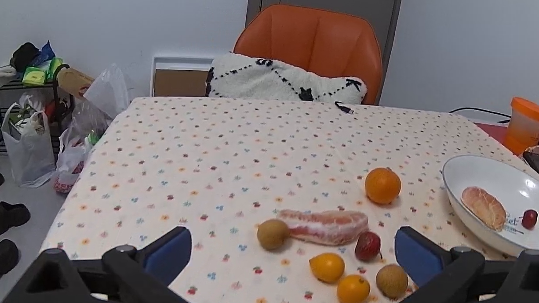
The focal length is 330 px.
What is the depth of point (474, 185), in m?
0.398
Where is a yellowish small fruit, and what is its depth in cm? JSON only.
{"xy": [325, 266], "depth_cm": 24.5}
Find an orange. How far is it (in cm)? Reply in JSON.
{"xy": [382, 183], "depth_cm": 34.4}
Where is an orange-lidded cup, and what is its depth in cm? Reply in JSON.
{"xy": [529, 117], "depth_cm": 53.1}
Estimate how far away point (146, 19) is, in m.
1.492
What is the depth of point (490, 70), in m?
1.133
